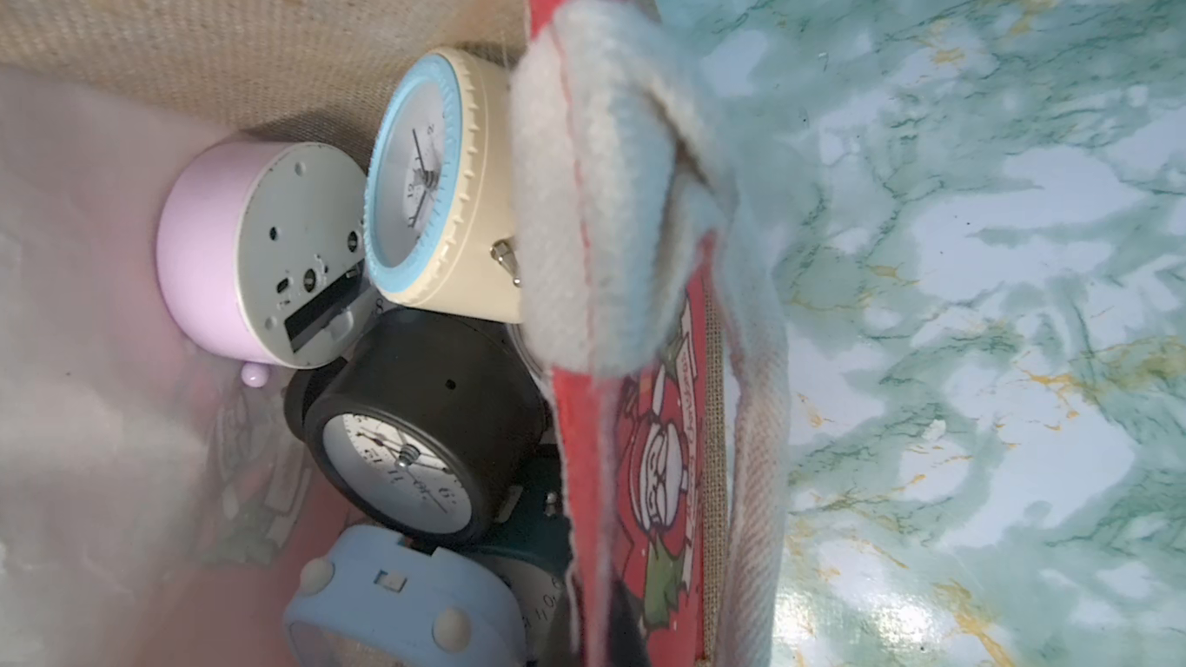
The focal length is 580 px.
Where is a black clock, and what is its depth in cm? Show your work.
Pixel: (418, 419)
Endpoints: (367, 333), (493, 520)
Size in pixels = √((493 - 367)² + (520 - 333)²) = 225 px
Actual size ≈ 8.6 cm
Distance = focal length × actual size / size in pixels = 580 × 8.6 / 225 = 22.2 cm
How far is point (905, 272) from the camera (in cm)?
27.0
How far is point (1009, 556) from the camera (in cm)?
25.5
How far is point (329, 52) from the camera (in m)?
0.17
